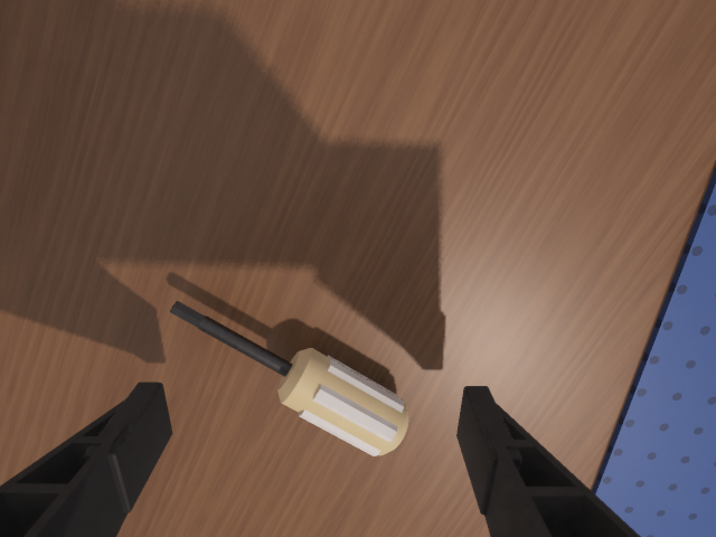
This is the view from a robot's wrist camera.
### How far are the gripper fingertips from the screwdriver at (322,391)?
About 0.6 cm

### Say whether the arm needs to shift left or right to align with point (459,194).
Right

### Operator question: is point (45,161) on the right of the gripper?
No

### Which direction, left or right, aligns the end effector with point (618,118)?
Right

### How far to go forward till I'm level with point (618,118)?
About 3.1 cm

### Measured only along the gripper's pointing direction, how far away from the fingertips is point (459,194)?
About 2.9 cm

